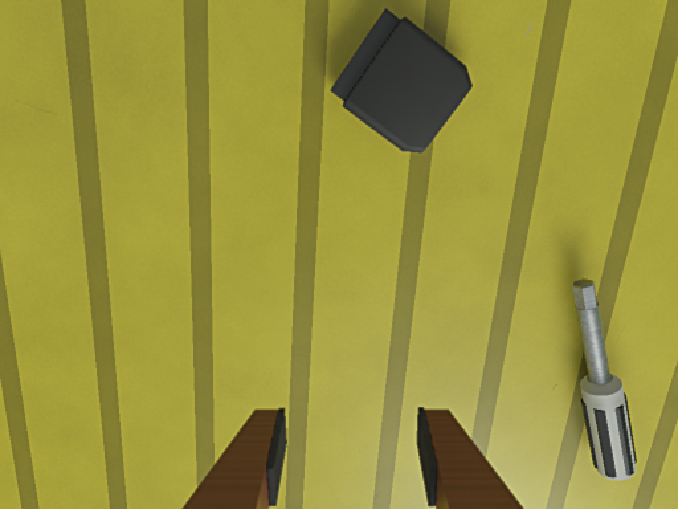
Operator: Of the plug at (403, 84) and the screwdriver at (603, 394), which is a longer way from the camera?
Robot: The screwdriver
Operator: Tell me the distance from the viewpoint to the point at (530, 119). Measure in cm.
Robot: 19.1 cm
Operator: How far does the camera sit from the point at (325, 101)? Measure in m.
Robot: 0.188 m
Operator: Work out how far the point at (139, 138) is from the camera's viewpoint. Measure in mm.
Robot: 192 mm
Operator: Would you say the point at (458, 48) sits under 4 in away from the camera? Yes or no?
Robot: No
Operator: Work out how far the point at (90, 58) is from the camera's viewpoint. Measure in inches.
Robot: 7.2 in
